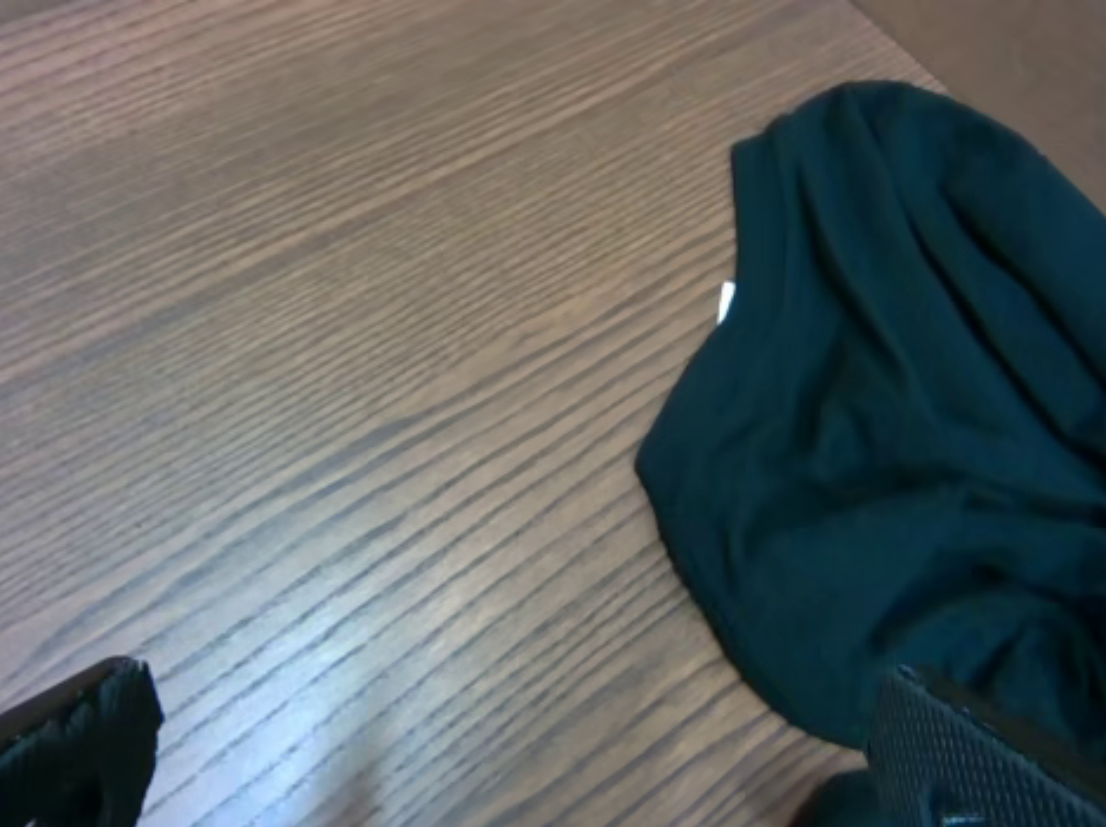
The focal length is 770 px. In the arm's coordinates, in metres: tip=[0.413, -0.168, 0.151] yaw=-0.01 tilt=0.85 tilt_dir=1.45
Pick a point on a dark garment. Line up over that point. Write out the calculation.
Dark garment: at (956, 455)
Spot straight below the gripper: (450, 732)
Gap right in the picture ≈ 0.178 m
Gap up in the picture ≈ 0.093 m
Picture right, in the arm's axes = (cos(yaw), sin(yaw)) = (cos(-0.01), sin(-0.01)) = (1.000, -0.010)
Picture up, in the arm's axes = (-sin(yaw), cos(yaw)) = (0.010, 1.000)
Move = gap right × picture right + gap up × picture up = 0.178 × (1.000, -0.010) + 0.093 × (0.010, 1.000) = (0.179, 0.091) m
Goal = tip + move = (0.413, -0.168) + (0.179, 0.091) = (0.592, -0.077) m
Distance to move = √(0.179² + 0.091²) = 0.201 m
Lined up before the move (within 0.02 m)? 0.201 ≥ 0.02, so no
